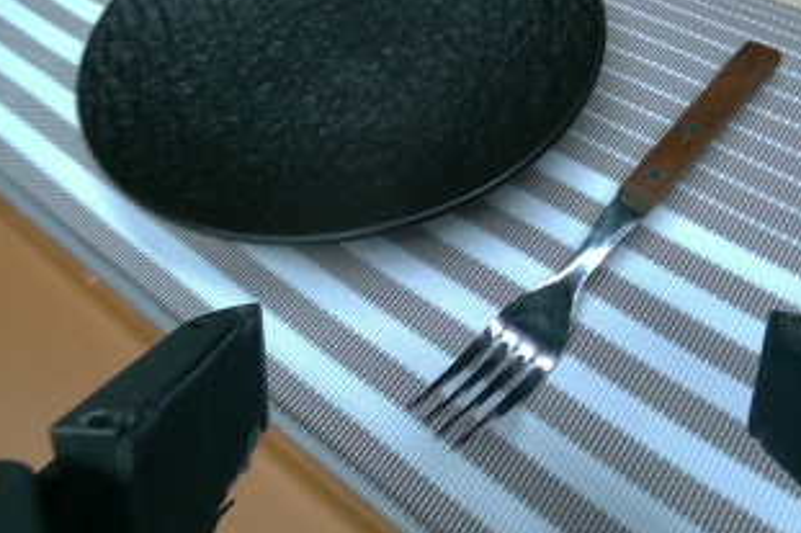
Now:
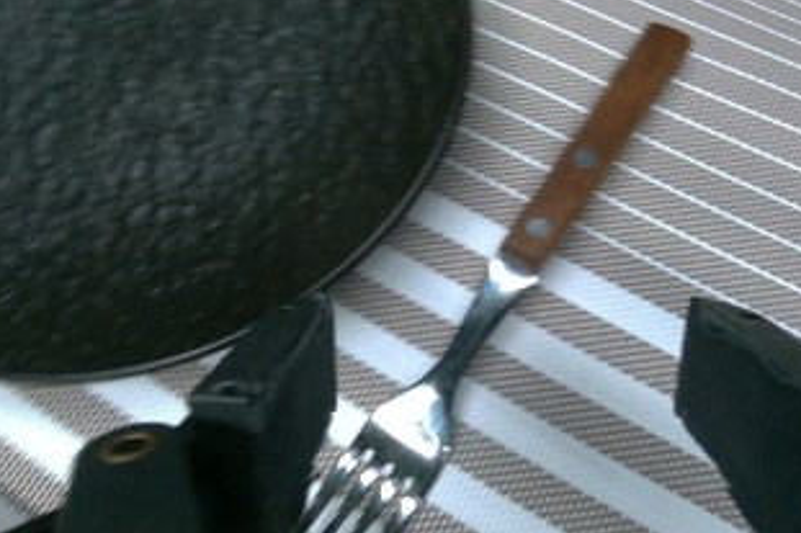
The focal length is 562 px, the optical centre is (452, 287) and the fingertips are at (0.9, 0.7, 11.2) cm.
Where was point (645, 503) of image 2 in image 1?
[737, 401]
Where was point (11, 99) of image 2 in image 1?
[242, 64]
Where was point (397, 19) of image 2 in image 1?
[543, 24]
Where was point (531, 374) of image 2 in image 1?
[640, 292]
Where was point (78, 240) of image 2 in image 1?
[283, 159]
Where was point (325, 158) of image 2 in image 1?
[480, 115]
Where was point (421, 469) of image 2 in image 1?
[541, 356]
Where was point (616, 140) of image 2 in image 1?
[717, 121]
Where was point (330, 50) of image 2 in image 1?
[487, 45]
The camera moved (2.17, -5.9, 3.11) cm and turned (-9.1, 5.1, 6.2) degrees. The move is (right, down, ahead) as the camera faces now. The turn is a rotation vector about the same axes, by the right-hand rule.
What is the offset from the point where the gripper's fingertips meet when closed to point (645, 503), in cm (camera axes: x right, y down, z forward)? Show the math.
In image 1: (737, 401)
Lens distortion: small
Corrected for the turn = (737, 401) rotated by (9.1, -5.1, -6.2) degrees = (678, 281)
Parallax in y = 281 − 503 = -222 px
Pixels from centre = 281 − 287 = -6 px
Depth = (focal length × move down − pixels from centre × move ahead) / parallax = (562 × (-5.9) − (-6) × 3.11) / (-222) = (-3315.8 − (-18.66)) / (-222) = -3297.14 / (-222) = 14.9 cm
Right of the camera = (x − centre x) × depth / focal length = (645 − 452) × 14.9 / 562 = 5.1 cm
Down from the camera = (y − centre y) × depth / focal length = (503 − 287) × 14.9 / 562 = 5.7 cm
Offset = (right, down, depth) − fingertips = (5.1, 5.7, 14.9) − (0.9, 0.7, 11.2) = (4.2, 5.0, 3.7) cm
If I closed now, would that point be between the fingertips? no
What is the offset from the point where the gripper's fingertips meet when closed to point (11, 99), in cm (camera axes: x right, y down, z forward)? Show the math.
In image 1: (242, 64)
Lens distortion: small
Corrected for the turn = (242, 64) rotated by (9.1, -5.1, -6.2) degrees = (132, -29)
Parallax in y = -29 − 99 = -128 px
Pixels from centre = -29 − 287 = -316 px
Depth = (focal length × move down − pixels from centre × move ahead) / parallax = (562 × (-5.9) − (-316) × 3.11) / (-128) = (-3315.8 − (-982.76)) / (-128) = -2333.04 / (-128) = 18.2 cm
Right of the camera ≈ -14.4 cm
Down from the camera ≈ -6.2 cm
Offset = (right, down, depth) − fingertips = (-14.4, -6.2, 18.2) − (0.9, 0.7, 11.2) = (-15.3, -6.9, 7.0) cm
If I closed now, would that point be between the fingertips? no
